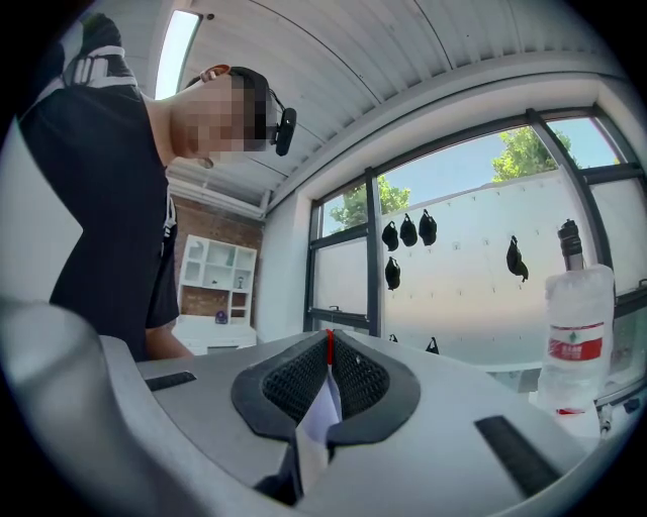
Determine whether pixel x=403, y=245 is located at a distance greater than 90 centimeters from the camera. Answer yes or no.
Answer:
yes
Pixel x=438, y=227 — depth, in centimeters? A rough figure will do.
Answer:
100 centimeters
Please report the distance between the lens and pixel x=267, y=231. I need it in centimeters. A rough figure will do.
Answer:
250 centimeters
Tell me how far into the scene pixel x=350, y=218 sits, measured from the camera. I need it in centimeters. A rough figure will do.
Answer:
165 centimeters
